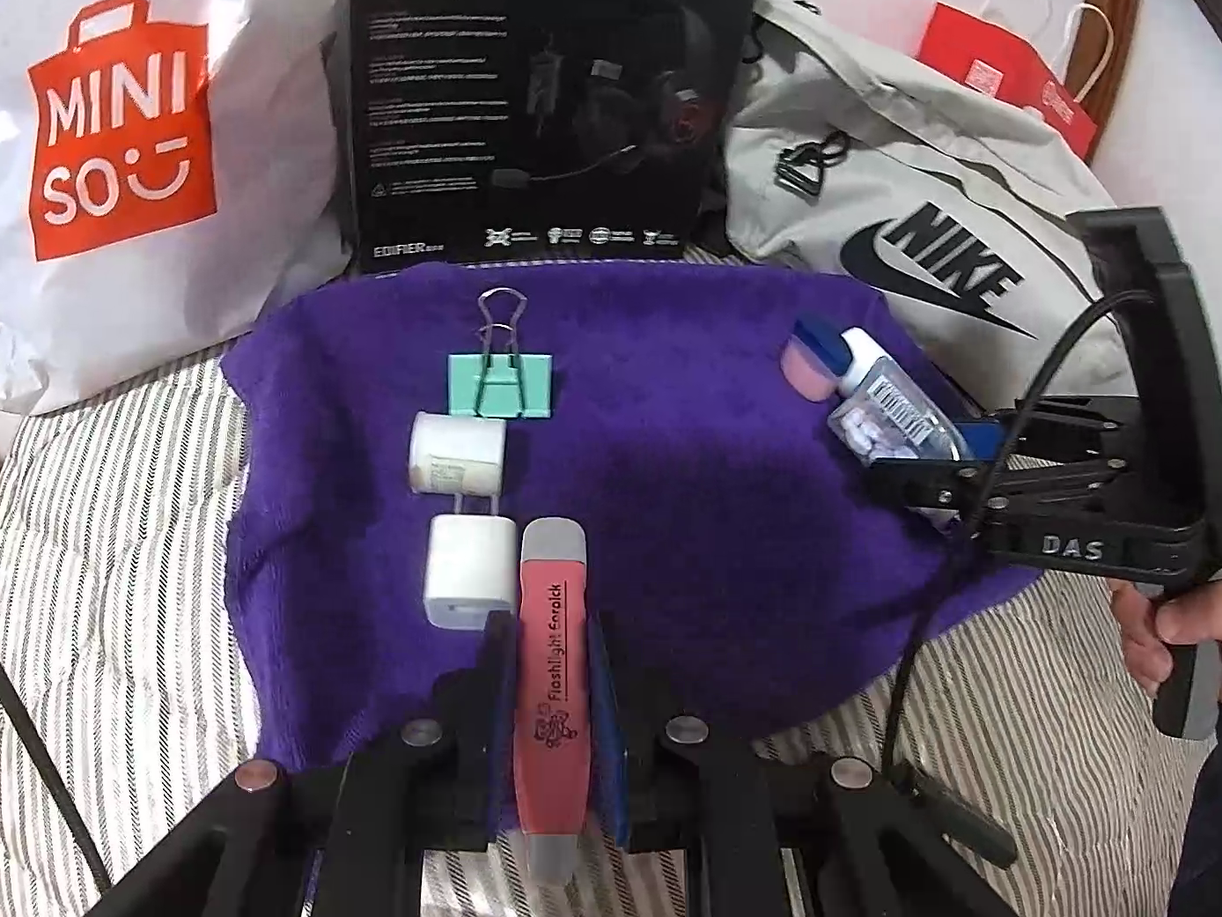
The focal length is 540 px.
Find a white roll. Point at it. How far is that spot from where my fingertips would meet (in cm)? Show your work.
Where the fingertips would meet: pixel (549, 629), depth: about 13.1 cm
White roll: pixel (458, 455), depth: about 17.9 cm
Ahead = object depth - fingertip depth = 17.9 - 13.1 = 4.8 cm
Right of the fingertips: about -3.0 cm
Down from the fingertips: about -4.6 cm
Distance = sqrt(ahead^2 + right^2 + down^2) = sqrt(4.8^2 + (-3.0)^2 + (-4.6)^2) = 7.3 cm
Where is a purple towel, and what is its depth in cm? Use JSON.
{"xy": [691, 495], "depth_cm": 21.1}
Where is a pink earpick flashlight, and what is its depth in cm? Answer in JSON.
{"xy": [555, 671], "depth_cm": 10.8}
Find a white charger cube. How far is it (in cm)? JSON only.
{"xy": [468, 572], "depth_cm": 15.4}
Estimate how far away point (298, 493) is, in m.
0.155
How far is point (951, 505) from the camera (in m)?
0.163
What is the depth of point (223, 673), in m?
0.152
